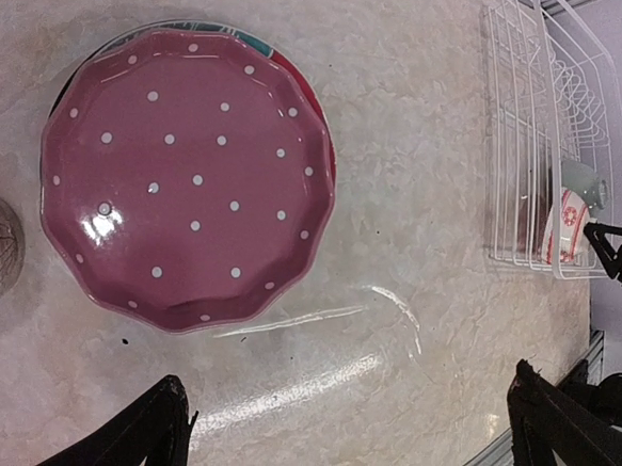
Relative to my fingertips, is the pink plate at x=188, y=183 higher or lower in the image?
higher

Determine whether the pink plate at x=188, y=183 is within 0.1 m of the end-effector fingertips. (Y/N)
N

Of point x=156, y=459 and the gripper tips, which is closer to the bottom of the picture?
point x=156, y=459

